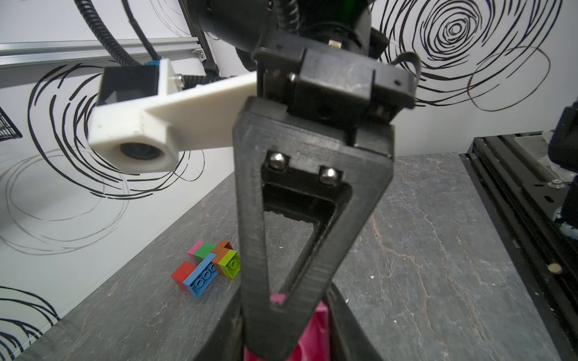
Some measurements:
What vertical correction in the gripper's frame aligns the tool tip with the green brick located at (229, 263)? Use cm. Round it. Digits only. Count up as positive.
-19
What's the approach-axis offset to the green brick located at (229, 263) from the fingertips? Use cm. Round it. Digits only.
19
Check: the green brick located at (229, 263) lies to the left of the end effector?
yes
